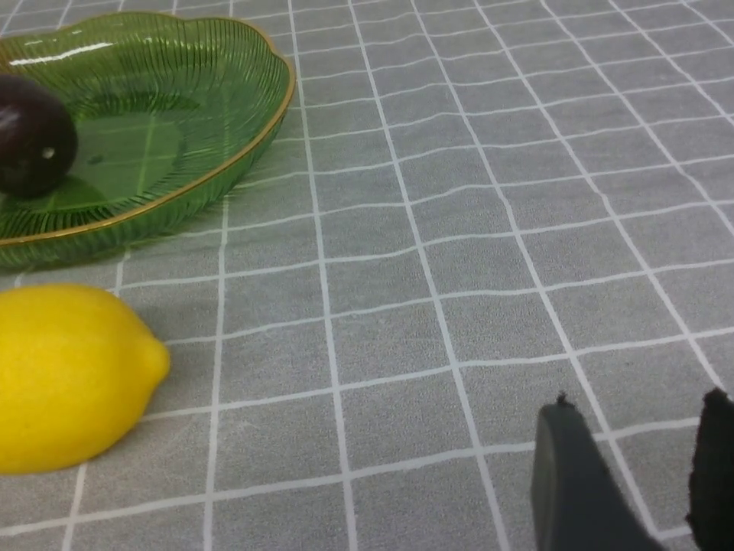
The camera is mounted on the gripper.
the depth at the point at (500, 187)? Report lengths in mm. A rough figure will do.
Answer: About 368mm
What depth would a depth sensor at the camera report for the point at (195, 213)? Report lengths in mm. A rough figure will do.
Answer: About 363mm
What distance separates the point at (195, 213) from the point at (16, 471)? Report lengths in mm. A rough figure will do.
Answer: About 161mm
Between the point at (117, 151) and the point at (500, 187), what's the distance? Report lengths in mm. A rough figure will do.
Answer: About 230mm
